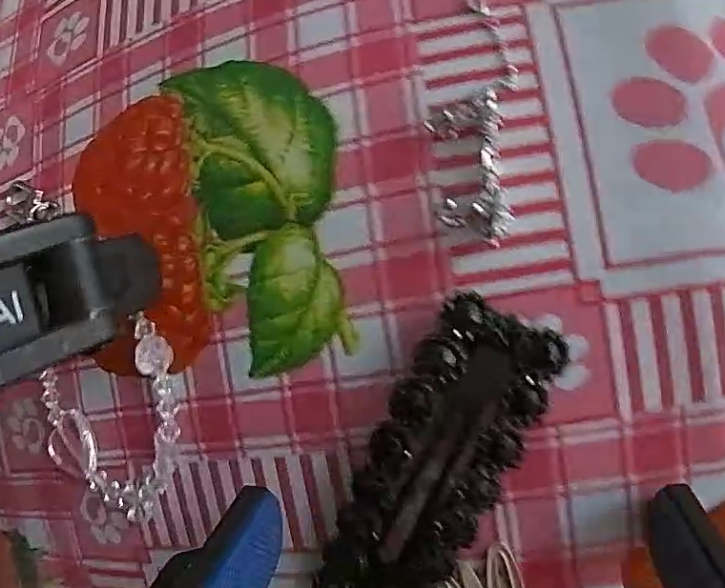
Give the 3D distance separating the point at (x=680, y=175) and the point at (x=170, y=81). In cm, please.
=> It comes to 13.2 centimetres.
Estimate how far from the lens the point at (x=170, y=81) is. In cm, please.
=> 15.1 centimetres from the camera.
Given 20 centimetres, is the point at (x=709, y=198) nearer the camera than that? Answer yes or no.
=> Yes
